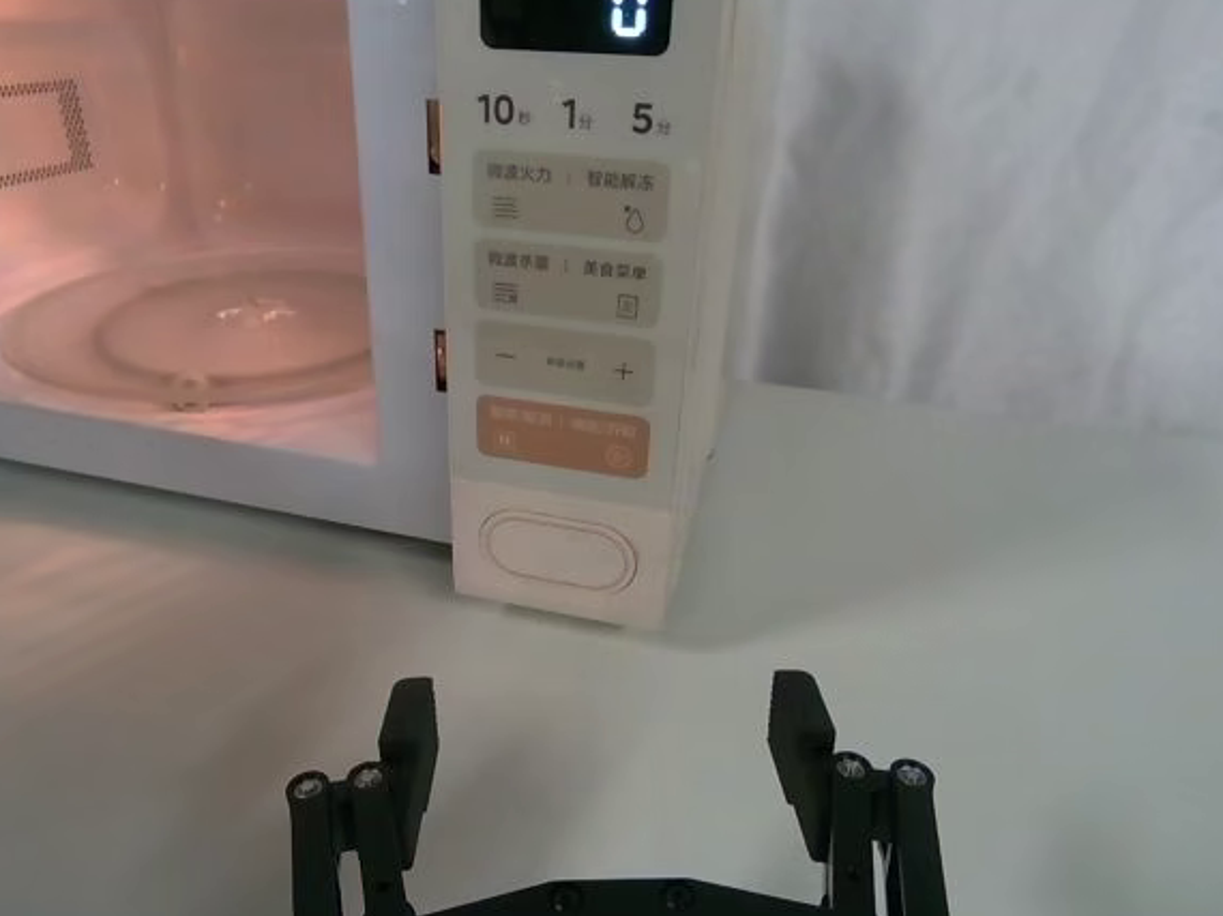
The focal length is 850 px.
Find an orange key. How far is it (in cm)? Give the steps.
Pixel: (556, 438)
Opposite edges: (478, 424), (649, 449)
Apparent size = sqrt((649 - 478)^2 + (449 - 424)^2) = 173 px
Actual size ≈ 5.9 cm
Distance = focal length * actual size / apparent size = 850 * 5.9 / 173 = 29.0 cm
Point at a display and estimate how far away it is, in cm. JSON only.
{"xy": [576, 3], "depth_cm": 22.4}
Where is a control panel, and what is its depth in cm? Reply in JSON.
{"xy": [561, 552], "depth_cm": 30.3}
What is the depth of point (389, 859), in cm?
14.1
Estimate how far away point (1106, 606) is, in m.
0.351
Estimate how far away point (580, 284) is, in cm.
25.7
